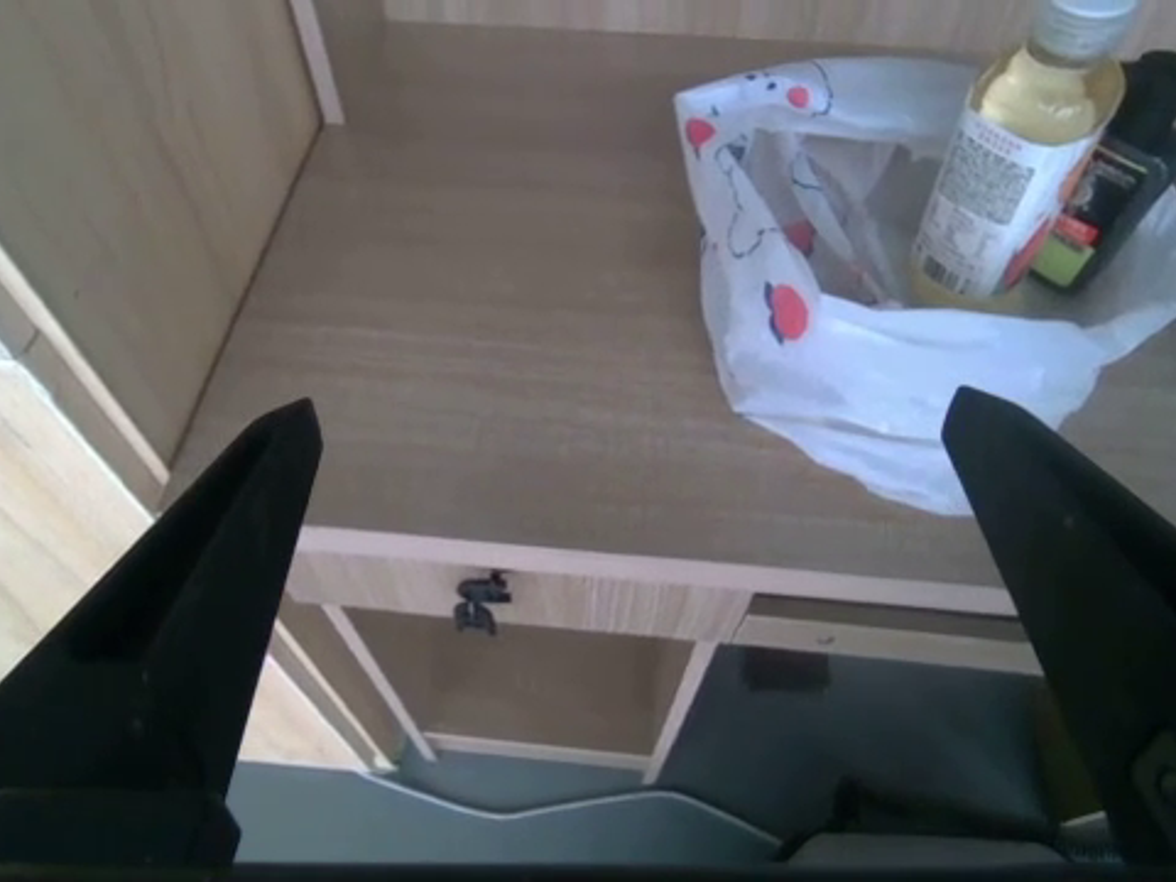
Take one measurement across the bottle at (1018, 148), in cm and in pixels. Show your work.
Physical size ≈ 6.5 cm
Edge pixels: (962, 122), (1079, 177)
Size in pixels = √((1079 − 962)² + (177 − 122)²) = 129 px
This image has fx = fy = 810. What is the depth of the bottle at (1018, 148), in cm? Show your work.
Depth = focal length × physical size ÷ size in pixels = 810 × 6.5 ÷ 129 = 40.8 cm
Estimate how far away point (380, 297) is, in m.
0.477
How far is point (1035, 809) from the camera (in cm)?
98.4
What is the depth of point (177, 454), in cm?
41.8
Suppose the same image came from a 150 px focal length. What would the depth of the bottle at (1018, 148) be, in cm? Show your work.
Depth = focal length × physical size ÷ size in pixels = 150 × 6.5 ÷ 129 = 7.6 cm
